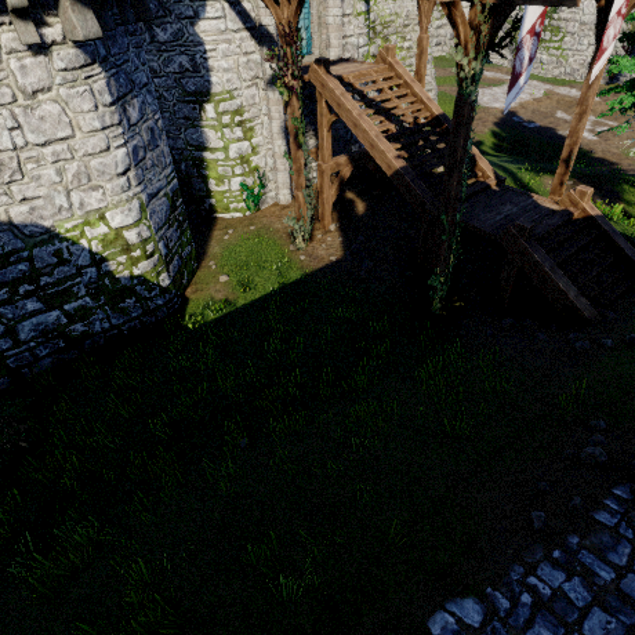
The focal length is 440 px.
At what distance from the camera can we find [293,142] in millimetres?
14439

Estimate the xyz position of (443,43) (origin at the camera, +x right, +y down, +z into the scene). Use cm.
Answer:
(1009, -2181, 3567)

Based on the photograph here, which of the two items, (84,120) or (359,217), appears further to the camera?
(359,217)

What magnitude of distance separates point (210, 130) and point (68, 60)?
7.48 m

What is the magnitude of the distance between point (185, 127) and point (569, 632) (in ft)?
57.6

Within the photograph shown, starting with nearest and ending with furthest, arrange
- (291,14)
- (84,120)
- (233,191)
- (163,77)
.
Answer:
1. (84,120)
2. (291,14)
3. (163,77)
4. (233,191)

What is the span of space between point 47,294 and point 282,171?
10.3 metres

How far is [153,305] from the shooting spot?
1326 centimetres

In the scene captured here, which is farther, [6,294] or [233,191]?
[233,191]

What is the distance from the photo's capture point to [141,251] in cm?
1224

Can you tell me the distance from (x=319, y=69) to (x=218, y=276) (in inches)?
289

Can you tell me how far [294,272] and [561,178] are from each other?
9039 millimetres

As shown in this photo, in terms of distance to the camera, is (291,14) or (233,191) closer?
(291,14)

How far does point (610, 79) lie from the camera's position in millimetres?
30287

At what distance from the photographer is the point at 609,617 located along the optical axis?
445 centimetres

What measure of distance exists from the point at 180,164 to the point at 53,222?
26.1 ft

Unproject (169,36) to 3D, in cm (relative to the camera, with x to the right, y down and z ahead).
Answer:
(-483, -917, 1484)

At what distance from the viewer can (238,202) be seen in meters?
18.3

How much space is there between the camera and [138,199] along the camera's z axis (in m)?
11.7

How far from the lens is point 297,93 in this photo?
44.1ft

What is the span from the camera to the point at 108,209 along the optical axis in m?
11.2

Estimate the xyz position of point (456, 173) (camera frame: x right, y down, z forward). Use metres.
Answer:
(3.12, -3.24, 9.96)

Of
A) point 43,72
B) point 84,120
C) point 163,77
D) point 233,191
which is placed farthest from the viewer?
point 233,191
